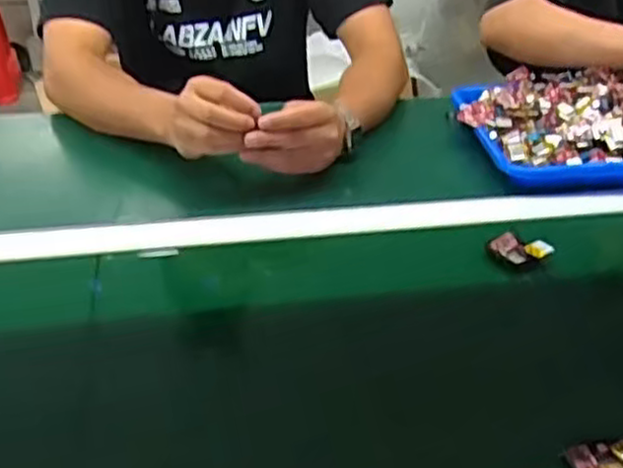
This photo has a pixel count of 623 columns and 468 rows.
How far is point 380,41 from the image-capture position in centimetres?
99.5

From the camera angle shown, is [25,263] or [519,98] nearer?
[25,263]

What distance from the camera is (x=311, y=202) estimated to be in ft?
2.82

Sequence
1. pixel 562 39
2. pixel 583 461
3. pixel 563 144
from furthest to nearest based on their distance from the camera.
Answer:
pixel 562 39
pixel 563 144
pixel 583 461

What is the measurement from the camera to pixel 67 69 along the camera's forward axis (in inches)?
35.09

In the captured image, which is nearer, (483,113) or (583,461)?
(583,461)

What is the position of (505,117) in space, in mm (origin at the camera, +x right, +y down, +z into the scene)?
(232, -140, 879)

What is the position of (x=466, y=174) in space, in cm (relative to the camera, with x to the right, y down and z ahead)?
(18.2, -7.0, 85.9)

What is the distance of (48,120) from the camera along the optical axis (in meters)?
0.95

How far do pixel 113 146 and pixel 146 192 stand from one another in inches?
3.47

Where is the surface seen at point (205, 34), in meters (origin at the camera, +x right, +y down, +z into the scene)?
(-0.157, -0.296, 1.097)

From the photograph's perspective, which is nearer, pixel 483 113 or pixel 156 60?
pixel 483 113

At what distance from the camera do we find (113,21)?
109.1 cm

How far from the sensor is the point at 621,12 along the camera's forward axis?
1.13 metres

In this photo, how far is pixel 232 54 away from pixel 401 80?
27.8 centimetres

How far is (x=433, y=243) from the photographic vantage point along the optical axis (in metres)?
0.70

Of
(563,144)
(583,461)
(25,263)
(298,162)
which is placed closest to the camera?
(583,461)

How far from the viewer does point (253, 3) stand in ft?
3.46

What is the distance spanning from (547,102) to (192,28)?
52.2cm

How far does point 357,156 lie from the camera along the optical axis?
85.8 cm

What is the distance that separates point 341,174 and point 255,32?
0.33m

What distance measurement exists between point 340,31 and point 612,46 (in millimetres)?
359

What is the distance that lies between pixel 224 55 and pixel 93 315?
0.58 m
